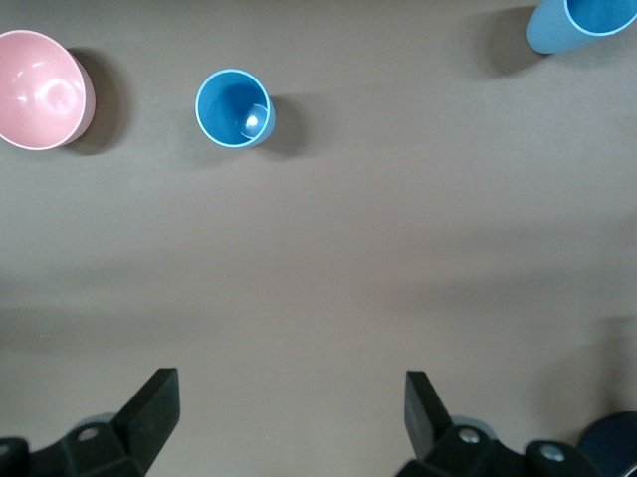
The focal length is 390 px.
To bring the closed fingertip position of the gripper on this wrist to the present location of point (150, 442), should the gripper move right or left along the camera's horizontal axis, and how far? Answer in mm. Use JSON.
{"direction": "left", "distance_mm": 45}

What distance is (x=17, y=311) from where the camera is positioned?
0.57 m

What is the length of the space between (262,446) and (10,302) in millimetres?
437

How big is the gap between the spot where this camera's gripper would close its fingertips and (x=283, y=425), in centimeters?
48.5

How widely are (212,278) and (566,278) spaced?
493 millimetres

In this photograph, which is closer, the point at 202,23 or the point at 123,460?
the point at 123,460

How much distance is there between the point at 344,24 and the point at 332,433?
0.58m

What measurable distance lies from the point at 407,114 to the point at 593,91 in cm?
23.3

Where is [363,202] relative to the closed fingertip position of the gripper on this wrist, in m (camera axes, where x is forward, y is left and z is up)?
(0.353, -0.068, 0.110)

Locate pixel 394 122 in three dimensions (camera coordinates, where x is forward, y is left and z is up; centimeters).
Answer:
(49.5, -9.5, 15.1)

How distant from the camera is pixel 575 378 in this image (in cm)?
55.4

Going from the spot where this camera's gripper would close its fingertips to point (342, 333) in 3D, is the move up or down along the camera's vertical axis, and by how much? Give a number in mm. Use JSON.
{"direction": "down", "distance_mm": 75}

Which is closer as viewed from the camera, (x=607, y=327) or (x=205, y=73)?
(x=205, y=73)

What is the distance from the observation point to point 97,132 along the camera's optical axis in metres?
0.51

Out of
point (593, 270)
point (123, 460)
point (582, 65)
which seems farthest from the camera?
point (593, 270)

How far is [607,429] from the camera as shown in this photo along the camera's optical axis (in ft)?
1.81

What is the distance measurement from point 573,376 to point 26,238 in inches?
32.08

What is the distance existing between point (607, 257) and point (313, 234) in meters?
0.40

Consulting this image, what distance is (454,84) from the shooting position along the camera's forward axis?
483mm

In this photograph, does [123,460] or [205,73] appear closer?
[123,460]

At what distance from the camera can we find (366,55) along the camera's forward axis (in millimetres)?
480

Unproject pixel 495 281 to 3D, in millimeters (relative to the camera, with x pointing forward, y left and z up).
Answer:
(531, -241, -58)

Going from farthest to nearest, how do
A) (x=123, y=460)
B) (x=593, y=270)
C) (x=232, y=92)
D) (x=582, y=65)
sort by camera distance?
(x=593, y=270), (x=582, y=65), (x=232, y=92), (x=123, y=460)

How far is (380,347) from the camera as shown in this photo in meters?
0.56

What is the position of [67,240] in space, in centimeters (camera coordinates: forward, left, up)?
(54.5, 36.2, -0.1)

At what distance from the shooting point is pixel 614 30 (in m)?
0.39

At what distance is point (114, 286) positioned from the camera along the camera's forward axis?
555mm
